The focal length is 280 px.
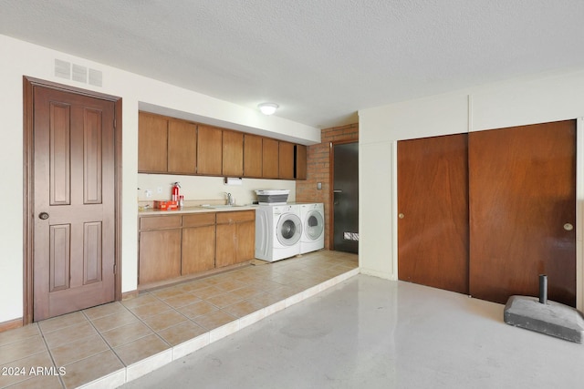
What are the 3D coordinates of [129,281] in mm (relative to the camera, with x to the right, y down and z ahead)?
(-1729, 930, 3004)

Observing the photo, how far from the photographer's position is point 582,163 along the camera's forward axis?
2662mm

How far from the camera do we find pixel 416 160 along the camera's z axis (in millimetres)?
3688

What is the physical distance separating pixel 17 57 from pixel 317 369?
3.41 meters

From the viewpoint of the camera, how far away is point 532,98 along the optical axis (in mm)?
2893

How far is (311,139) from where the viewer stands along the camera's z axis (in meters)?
5.25

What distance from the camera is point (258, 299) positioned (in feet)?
9.77

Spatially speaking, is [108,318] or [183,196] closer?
[108,318]

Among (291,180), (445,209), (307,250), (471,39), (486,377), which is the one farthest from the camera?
(291,180)

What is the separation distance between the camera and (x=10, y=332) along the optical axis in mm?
2279

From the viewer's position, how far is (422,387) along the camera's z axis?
1.77m

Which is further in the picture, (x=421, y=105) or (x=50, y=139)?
(x=421, y=105)

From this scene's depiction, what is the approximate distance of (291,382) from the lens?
182 cm

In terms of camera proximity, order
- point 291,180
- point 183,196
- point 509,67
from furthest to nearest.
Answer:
point 291,180 → point 183,196 → point 509,67

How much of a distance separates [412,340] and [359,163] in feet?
8.11

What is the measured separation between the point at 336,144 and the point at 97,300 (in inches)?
166

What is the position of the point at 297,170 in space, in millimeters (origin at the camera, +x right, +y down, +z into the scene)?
(98, -465, 5543)

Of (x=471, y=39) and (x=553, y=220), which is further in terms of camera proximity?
(x=553, y=220)

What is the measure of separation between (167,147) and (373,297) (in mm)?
3153

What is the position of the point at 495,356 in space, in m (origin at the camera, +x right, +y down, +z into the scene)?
(1.52, 1.21, 2.11)

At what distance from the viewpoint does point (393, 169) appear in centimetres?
385

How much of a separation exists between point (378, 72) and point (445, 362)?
2.57 meters

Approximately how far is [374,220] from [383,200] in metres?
0.31
